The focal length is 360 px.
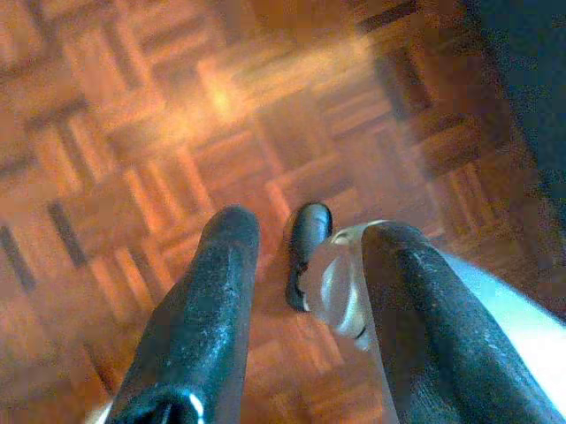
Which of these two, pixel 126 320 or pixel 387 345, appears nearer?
pixel 387 345

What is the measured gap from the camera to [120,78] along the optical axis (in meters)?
0.652

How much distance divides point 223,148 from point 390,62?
35.5cm

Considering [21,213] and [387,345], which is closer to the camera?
[387,345]

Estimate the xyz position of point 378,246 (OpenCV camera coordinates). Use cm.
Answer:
(2.4, 0.9, 9.0)

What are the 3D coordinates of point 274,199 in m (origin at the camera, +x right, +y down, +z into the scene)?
(-0.017, -0.024, 0.674)

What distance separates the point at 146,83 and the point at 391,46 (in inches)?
18.21

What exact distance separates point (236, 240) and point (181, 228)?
61.5cm

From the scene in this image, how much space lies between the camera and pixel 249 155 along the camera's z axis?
667mm

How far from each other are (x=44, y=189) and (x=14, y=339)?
0.286 meters

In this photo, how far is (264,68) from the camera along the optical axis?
660 millimetres

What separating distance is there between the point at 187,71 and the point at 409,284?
67.8 centimetres

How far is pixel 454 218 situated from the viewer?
68.3cm

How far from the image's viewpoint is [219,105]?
66.2 cm

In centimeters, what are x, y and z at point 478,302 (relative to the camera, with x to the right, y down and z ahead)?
(3.6, 1.7, 6.5)

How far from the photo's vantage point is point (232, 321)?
6.1 centimetres

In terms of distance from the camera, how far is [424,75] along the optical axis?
0.673 metres

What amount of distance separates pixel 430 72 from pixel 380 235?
68.9 centimetres

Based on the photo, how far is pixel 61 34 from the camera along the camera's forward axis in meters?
0.643

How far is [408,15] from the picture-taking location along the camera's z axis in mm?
668
